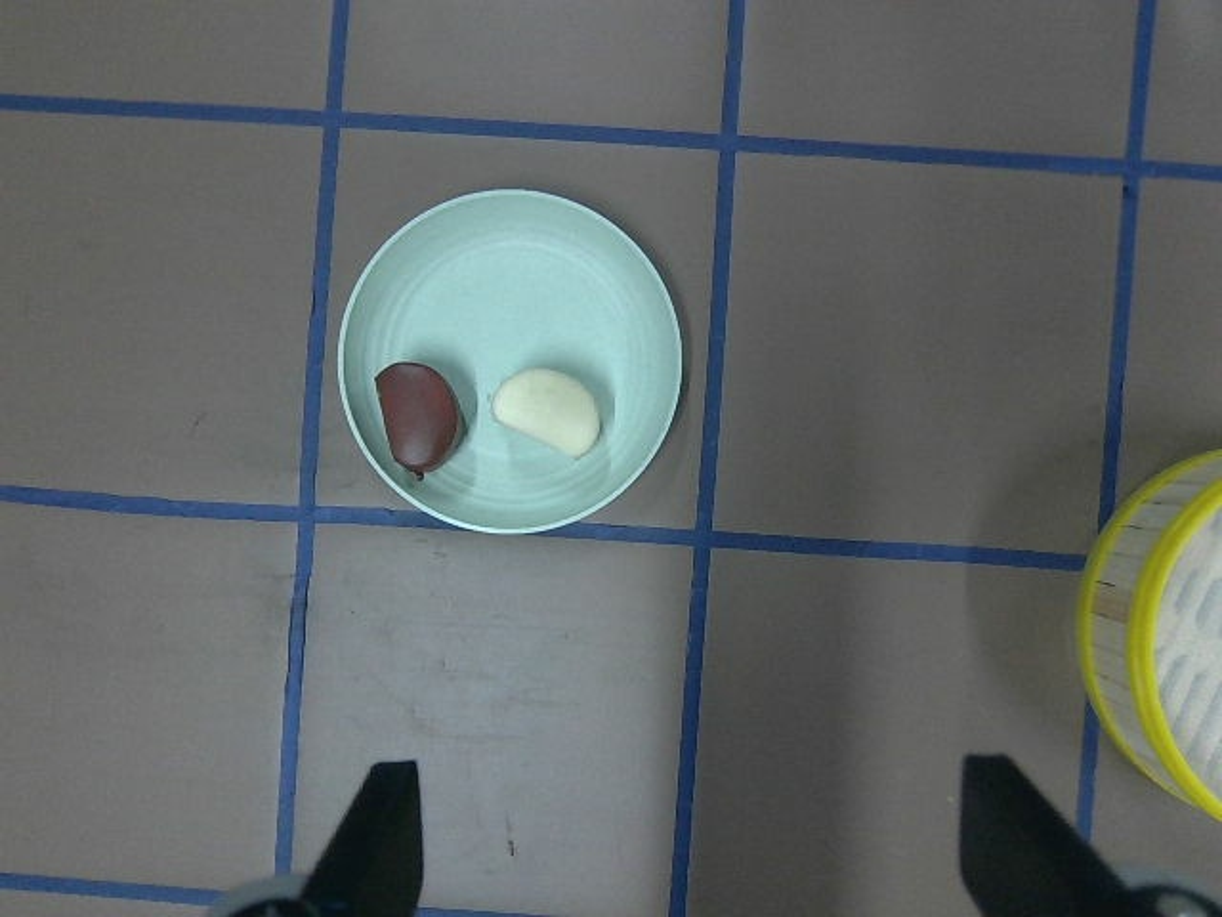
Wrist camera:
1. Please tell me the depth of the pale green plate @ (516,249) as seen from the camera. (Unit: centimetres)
Roughly 54 centimetres
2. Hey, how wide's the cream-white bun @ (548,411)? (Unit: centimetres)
Roughly 4 centimetres
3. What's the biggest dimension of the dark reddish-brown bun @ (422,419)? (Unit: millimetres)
Roughly 61 millimetres
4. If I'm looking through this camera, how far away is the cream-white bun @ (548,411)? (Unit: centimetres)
Roughly 50 centimetres
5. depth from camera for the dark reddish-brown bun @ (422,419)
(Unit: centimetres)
Roughly 50 centimetres
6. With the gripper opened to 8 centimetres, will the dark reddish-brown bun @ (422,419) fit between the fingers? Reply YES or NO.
YES
